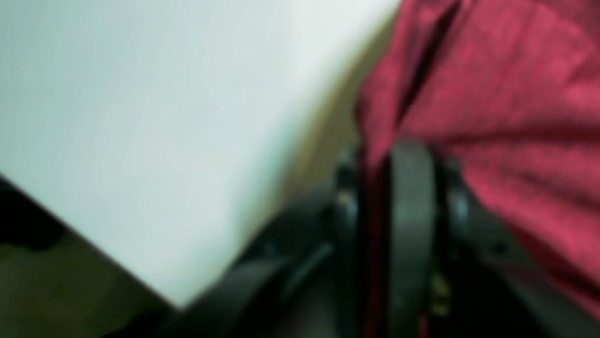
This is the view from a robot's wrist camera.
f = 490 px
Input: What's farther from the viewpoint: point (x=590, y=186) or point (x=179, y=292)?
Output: point (x=179, y=292)
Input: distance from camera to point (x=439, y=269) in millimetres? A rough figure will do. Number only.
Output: 96
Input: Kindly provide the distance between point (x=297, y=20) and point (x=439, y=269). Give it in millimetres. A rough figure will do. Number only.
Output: 104
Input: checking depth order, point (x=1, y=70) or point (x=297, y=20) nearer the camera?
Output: point (x=297, y=20)
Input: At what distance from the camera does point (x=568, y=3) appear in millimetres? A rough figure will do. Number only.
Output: 130
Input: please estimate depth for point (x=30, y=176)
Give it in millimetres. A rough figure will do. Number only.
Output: 190
